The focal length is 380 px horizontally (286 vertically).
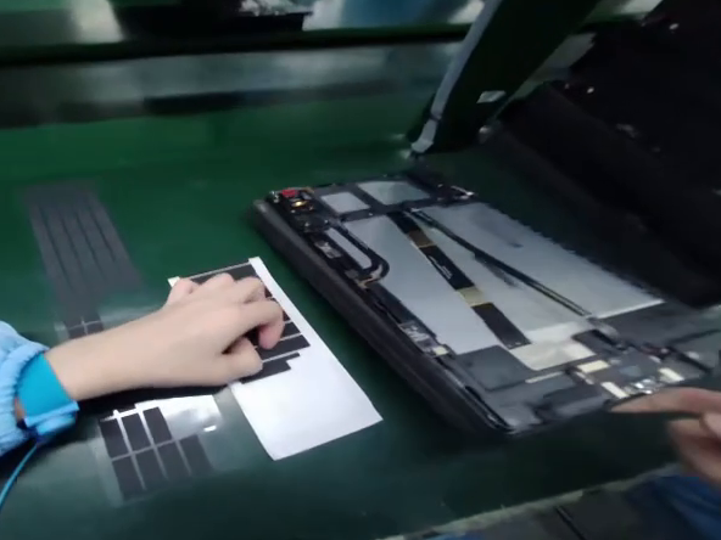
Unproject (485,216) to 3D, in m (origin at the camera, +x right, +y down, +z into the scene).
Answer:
(0.078, -0.048, 0.334)

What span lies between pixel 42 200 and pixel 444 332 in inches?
12.63

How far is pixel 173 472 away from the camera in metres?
0.169

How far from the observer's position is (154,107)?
2.978 feet

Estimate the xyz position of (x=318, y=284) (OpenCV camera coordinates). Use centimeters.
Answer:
(-2.6, 1.3, 26.2)

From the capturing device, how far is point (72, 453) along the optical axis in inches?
6.01

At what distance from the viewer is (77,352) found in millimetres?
145

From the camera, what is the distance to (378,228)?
297mm

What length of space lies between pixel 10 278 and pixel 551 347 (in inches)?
12.84

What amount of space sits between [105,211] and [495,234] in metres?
0.286

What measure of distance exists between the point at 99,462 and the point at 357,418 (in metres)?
0.148

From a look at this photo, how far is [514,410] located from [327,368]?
0.092 metres

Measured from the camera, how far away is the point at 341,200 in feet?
1.047

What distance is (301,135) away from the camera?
109.9 centimetres

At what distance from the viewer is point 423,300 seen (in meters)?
0.244

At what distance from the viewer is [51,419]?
0.411 ft

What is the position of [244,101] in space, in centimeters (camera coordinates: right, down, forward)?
(-29.0, -58.1, 100.0)
